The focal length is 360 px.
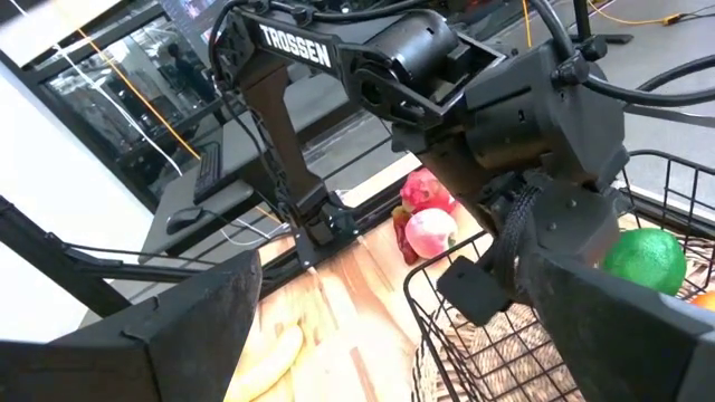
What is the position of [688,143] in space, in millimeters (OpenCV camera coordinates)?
(1471, -258, 1619)

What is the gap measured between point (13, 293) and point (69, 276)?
2798mm

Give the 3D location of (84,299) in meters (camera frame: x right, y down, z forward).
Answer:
(-0.449, 0.159, 0.570)

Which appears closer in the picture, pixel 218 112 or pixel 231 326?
pixel 231 326

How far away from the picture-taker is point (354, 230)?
676 millimetres

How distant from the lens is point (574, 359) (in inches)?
3.35

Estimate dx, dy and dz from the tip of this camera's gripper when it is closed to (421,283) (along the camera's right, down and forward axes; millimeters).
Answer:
(73, 103, 417)

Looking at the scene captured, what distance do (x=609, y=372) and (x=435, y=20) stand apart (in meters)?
0.240

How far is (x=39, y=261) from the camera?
52.7 cm

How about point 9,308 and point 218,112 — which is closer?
point 9,308

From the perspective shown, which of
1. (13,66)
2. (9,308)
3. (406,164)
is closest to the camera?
(406,164)

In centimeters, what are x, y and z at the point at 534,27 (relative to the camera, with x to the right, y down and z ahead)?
(162.4, -165.4, 341.8)

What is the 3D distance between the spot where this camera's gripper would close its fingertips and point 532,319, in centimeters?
36.4

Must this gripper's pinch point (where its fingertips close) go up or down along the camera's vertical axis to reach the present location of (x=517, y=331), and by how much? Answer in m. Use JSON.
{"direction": "down", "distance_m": 0.128}

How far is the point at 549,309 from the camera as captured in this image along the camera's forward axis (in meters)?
0.094

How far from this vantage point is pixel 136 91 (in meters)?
3.159

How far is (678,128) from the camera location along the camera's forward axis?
67.72 inches

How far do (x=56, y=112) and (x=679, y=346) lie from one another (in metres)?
3.964

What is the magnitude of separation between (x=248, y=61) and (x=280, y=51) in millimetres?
80

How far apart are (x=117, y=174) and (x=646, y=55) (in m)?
4.314

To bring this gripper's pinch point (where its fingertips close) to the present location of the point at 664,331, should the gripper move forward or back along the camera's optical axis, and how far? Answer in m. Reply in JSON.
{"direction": "back", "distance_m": 0.046}

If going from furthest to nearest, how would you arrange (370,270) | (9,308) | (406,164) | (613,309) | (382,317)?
(9,308), (406,164), (370,270), (382,317), (613,309)

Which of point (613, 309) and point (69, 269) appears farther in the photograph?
point (69, 269)

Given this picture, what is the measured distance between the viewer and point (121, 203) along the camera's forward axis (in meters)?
3.244

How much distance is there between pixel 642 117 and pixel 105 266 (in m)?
2.369

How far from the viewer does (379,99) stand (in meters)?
0.257

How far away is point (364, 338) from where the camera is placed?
494 mm
